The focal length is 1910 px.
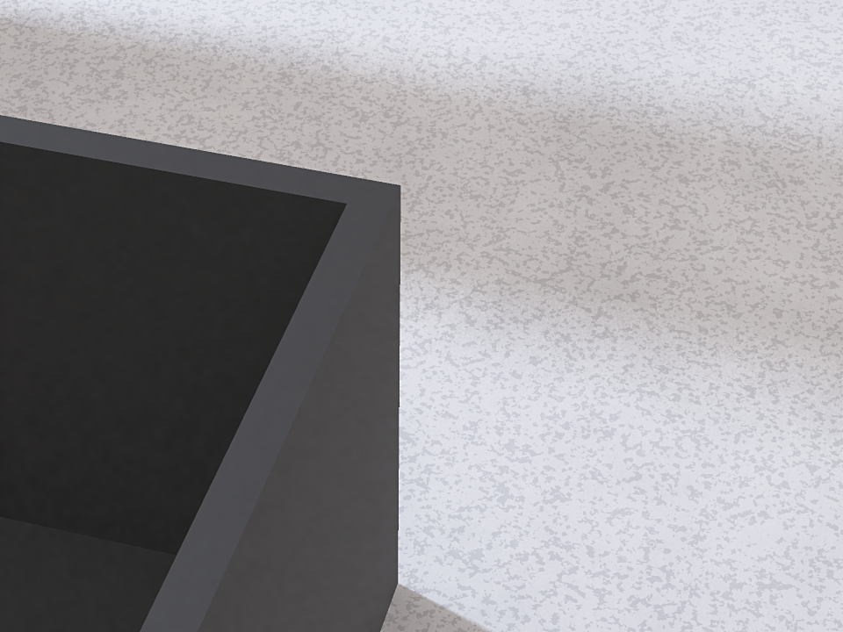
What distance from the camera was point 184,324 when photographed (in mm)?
407

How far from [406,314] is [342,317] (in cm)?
18.0

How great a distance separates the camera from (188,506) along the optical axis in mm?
446

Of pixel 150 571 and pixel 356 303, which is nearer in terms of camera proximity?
pixel 356 303

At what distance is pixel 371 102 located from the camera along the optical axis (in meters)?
0.605

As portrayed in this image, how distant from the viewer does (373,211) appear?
371 millimetres

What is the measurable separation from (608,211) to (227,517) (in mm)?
276

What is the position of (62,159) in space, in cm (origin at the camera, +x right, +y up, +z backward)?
(-7.2, 3.2, -38.5)

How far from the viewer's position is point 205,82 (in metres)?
0.613

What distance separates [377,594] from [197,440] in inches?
2.12

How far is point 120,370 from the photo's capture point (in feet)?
1.383

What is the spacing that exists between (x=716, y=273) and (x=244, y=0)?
0.663 ft

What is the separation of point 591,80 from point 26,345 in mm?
253

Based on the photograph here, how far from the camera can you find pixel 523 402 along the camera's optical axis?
0.504 m

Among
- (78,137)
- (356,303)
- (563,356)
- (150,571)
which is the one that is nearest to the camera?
(356,303)

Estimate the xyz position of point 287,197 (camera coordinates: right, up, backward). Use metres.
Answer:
(-0.026, 0.023, -0.376)

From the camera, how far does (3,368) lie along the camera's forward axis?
431 mm

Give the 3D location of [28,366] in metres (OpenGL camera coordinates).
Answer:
(-0.088, -0.011, -0.429)

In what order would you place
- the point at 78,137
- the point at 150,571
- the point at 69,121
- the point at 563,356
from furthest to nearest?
the point at 69,121
the point at 563,356
the point at 150,571
the point at 78,137

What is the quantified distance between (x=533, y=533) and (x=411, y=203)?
5.28 inches

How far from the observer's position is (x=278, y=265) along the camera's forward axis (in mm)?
388

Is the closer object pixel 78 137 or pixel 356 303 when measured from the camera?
pixel 356 303

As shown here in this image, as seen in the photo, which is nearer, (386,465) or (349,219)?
(349,219)
